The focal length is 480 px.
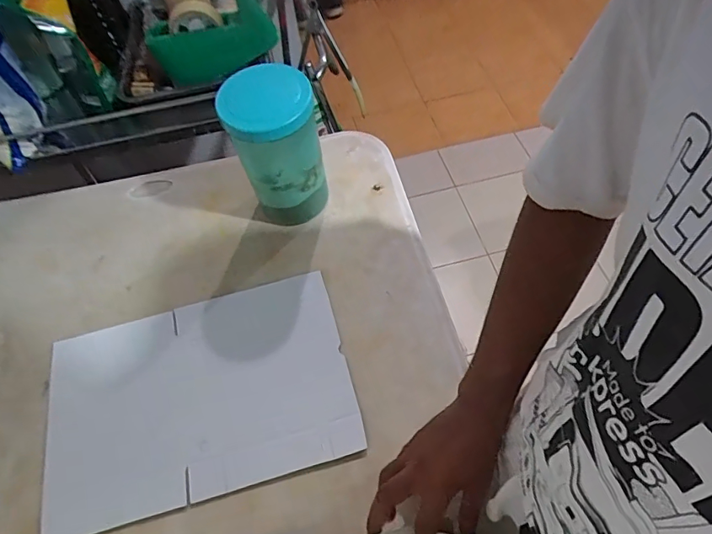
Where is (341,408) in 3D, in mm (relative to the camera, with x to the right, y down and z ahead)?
(-17, 162, 548)

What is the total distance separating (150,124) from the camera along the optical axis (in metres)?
0.78

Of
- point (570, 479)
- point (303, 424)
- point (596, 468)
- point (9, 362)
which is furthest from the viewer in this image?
point (9, 362)

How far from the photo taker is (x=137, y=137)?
80.3cm

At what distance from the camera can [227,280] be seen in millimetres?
660

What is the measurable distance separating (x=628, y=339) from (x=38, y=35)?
832mm

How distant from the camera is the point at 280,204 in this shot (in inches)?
24.88

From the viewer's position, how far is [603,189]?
33.9 centimetres

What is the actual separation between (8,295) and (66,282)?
7.0 cm

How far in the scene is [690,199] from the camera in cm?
18.1

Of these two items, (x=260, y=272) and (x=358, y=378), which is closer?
(x=358, y=378)

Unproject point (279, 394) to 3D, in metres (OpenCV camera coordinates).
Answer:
(-0.090, 0.149, 0.558)

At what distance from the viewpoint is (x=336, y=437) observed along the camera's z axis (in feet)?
1.74

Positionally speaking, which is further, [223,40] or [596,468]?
[223,40]

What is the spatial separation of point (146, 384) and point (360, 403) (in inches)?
9.80

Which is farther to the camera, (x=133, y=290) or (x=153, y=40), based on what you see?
(x=153, y=40)

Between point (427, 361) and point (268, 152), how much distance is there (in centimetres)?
30.3

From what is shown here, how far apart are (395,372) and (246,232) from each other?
0.29 m

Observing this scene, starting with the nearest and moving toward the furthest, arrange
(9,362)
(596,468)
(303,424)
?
(596,468) → (303,424) → (9,362)

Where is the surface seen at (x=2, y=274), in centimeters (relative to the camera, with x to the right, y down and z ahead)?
(-47.2, 1.0, 63.6)

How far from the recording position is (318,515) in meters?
0.49

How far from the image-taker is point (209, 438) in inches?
20.96

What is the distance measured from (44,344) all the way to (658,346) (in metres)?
0.68
